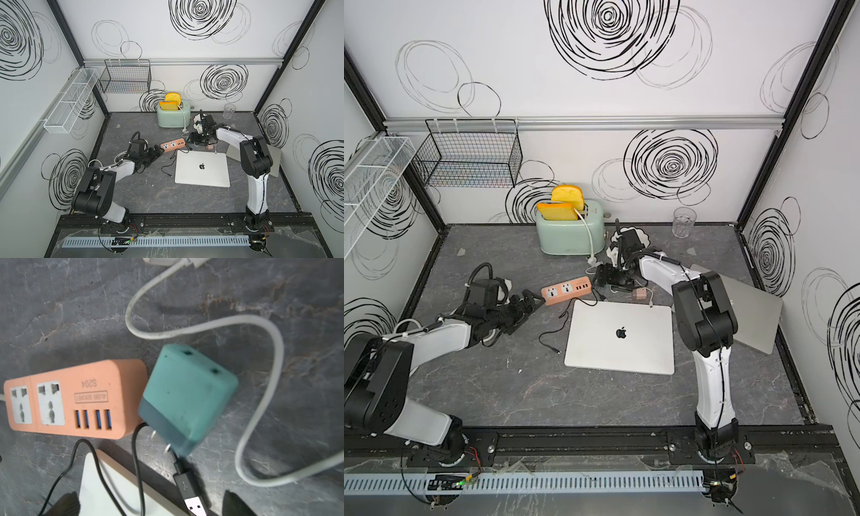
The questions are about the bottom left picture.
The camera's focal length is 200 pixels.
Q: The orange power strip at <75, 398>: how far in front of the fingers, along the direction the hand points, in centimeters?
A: Looks like 6.6 centimeters.
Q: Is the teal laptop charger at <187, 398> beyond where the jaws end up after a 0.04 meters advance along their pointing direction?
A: No
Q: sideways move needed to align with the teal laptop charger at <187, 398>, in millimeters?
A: Estimate: 17 millimeters to the right.
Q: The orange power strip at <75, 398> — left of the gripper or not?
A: Yes
